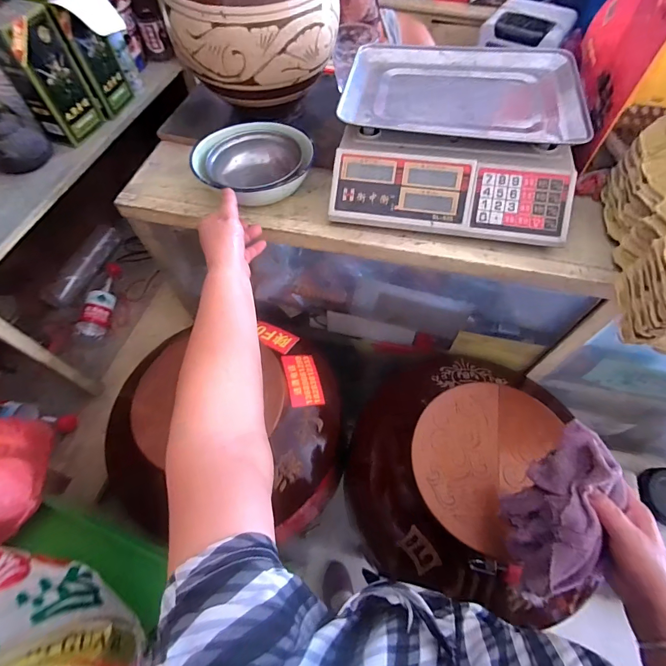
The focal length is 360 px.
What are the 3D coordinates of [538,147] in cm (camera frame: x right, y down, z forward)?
(27.5, -24.9, 48.8)

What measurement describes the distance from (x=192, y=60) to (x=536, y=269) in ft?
1.861

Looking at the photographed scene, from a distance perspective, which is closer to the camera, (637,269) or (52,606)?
(52,606)

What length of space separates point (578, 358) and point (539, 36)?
1796 mm

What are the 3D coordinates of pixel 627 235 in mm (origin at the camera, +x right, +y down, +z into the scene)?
(371, -123, 459)

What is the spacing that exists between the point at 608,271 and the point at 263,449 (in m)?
0.483

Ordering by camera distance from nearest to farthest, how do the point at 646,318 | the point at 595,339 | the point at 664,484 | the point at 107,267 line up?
the point at 646,318
the point at 595,339
the point at 664,484
the point at 107,267

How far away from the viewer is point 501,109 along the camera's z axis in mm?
514

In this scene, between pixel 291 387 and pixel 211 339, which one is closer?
pixel 211 339

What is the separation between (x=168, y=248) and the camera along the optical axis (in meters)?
0.637

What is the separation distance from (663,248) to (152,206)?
0.653 m

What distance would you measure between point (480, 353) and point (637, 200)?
316 millimetres

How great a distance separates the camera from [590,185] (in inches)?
21.36

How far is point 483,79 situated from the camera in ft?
1.827

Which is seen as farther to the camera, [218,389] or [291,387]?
[291,387]

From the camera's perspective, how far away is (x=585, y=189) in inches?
21.57

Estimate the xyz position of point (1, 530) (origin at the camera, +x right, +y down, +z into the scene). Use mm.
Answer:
(-397, 236, 436)

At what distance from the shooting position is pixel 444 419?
0.540 meters

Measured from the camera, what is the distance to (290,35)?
48.7 centimetres

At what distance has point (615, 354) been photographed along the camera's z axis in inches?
23.01

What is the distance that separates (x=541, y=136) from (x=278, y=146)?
0.368 m

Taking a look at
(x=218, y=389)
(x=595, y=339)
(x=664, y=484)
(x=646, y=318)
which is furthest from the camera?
(x=664, y=484)

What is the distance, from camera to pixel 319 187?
574 millimetres
